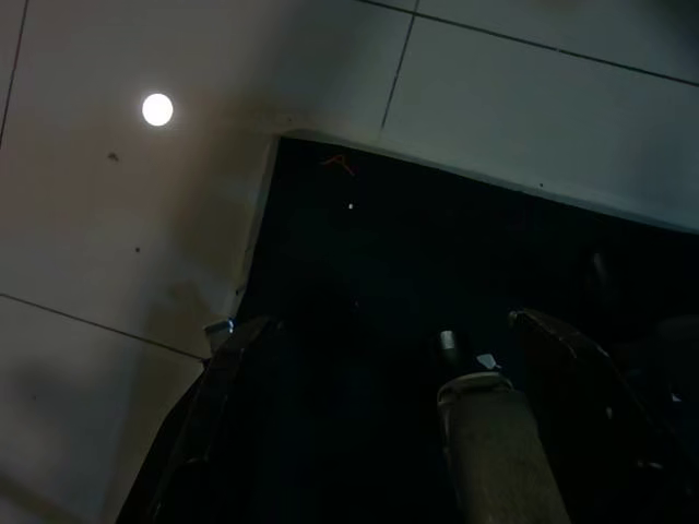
Question: how far away is the point at [571, 361] from the point at [495, 36]
Give it in meters. Answer in JSON.
Answer: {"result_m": 0.641}

Question: From the camera, how far is the point at [551, 333], in meters? Answer in JSON.
Answer: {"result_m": 0.097}

Question: At what distance from the camera does the point at [571, 361] appear, in meters? Answer in JSON.
Answer: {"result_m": 0.086}

